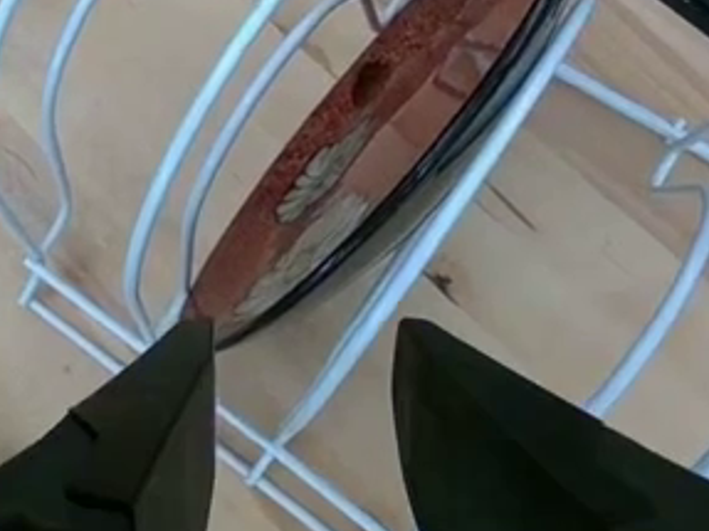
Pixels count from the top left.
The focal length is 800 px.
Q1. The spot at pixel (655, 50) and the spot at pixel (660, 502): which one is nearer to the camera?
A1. The spot at pixel (660, 502) is the nearer one.

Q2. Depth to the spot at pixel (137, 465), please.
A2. About 0.064 m from the camera.

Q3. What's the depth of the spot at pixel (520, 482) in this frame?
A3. The spot at pixel (520, 482) sits about 0.071 m away.

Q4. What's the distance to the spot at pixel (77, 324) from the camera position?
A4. Maybe 0.386 m.

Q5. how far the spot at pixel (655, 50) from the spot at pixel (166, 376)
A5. It comes to 0.403 m.

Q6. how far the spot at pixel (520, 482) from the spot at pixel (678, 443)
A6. Roughly 0.354 m.

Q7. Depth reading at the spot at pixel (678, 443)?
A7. I'd say 0.395 m.

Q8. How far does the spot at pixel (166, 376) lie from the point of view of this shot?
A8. It's 0.083 m away.

